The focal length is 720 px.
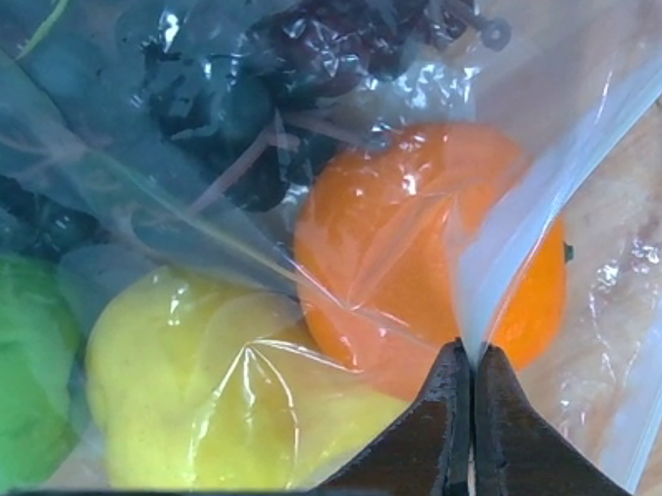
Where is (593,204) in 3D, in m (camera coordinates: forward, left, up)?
(0.220, -0.084, 0.014)

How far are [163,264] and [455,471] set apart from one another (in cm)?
12.7

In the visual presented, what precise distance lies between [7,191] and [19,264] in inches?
0.75

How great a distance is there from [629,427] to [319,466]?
120mm

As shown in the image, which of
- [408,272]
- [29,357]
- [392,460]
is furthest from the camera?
[29,357]

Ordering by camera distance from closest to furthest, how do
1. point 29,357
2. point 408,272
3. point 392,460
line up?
point 392,460, point 408,272, point 29,357

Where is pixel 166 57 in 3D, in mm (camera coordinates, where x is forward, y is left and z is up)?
(176, 36, 43)

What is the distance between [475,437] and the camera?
94mm

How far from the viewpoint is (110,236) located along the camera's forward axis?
20.0 centimetres

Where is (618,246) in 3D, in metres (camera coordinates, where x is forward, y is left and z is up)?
(0.222, -0.093, 0.001)

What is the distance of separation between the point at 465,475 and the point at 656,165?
16.6 centimetres

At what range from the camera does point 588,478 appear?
0.08 m

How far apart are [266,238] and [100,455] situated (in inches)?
3.05

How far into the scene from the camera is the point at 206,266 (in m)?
0.19

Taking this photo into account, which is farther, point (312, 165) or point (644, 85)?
point (644, 85)

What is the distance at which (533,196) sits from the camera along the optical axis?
0.516ft

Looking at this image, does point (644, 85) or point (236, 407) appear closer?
point (236, 407)

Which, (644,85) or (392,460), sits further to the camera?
(644,85)

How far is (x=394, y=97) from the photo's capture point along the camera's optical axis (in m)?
0.18

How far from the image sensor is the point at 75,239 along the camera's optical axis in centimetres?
20.6

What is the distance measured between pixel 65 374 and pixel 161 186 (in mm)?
56

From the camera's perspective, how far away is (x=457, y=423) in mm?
97

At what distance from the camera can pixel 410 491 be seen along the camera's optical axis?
75 mm
